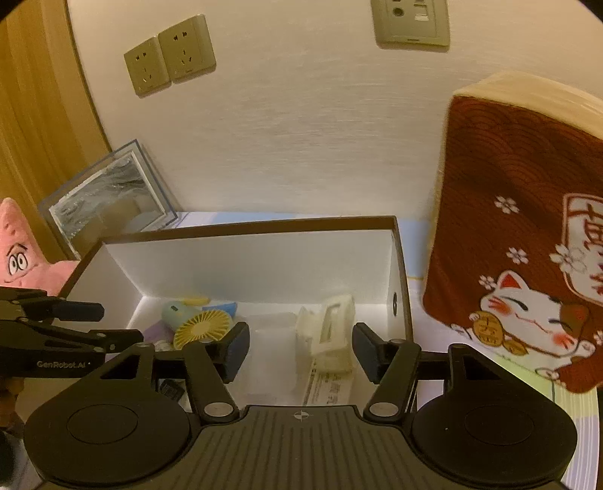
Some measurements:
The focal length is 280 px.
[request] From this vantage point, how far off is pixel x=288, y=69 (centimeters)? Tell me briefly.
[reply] 29.2 cm.
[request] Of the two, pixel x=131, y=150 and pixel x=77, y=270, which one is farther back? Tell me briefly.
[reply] Pixel x=131, y=150 lies farther out.
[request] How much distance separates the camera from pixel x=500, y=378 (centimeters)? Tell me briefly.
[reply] 6.1 cm from the camera.
